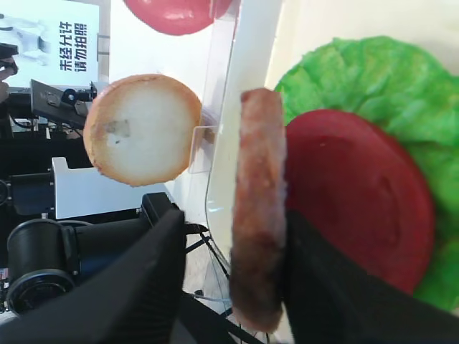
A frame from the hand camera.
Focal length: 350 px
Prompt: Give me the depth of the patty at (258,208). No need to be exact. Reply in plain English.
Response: Roughly 10 cm.

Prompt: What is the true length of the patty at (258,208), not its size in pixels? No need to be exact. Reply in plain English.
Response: around 8 cm

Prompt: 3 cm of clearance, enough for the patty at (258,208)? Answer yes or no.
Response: yes

